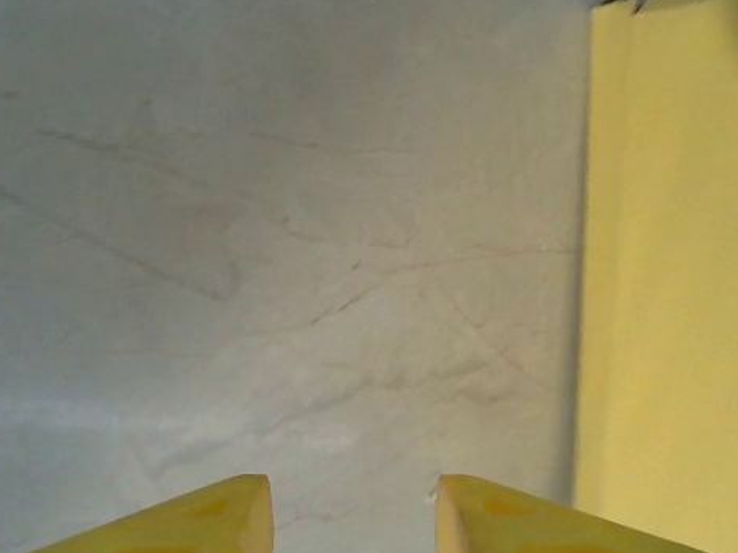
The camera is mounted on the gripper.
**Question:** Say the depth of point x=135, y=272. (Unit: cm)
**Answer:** 14.5 centimetres

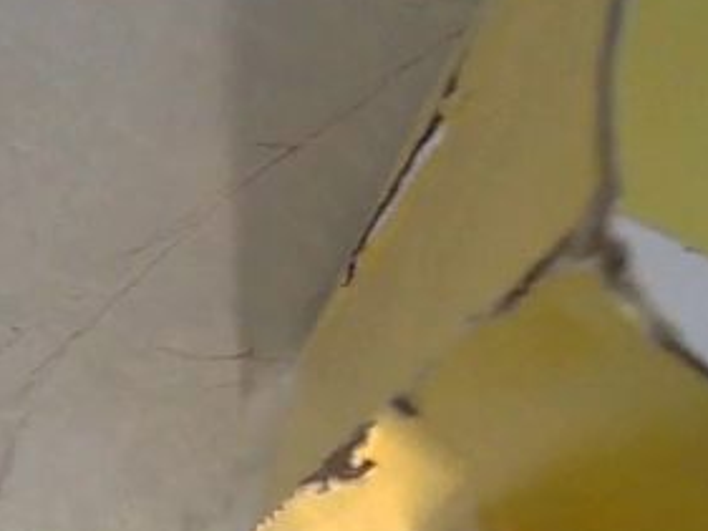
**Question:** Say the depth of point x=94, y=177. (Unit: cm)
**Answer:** 16.5 centimetres

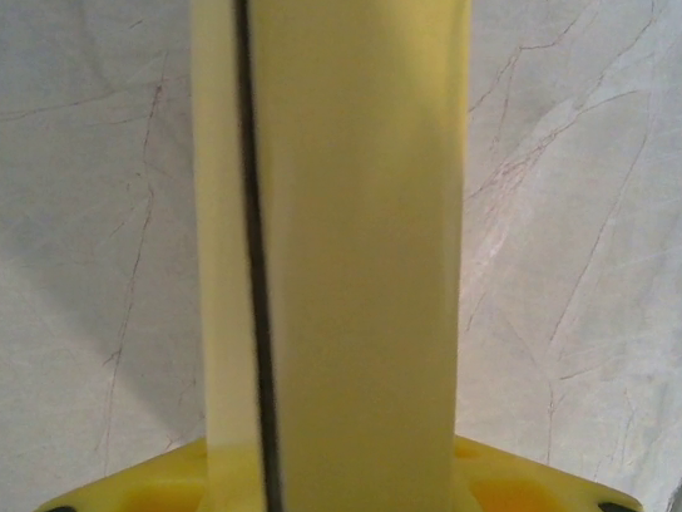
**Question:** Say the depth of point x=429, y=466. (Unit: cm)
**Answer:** 6.1 centimetres

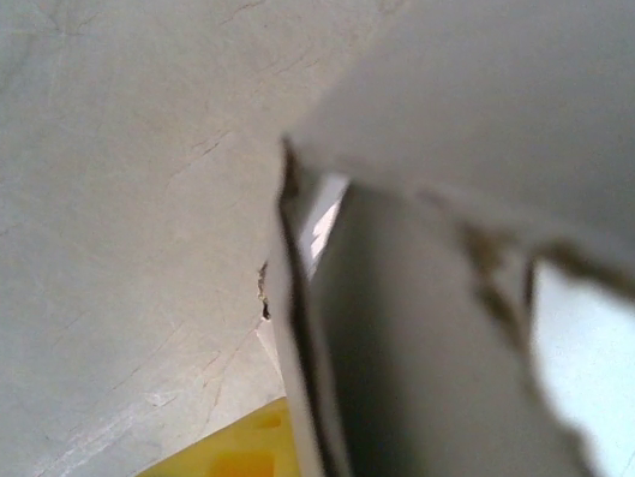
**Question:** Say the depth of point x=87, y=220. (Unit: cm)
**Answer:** 18.1 centimetres

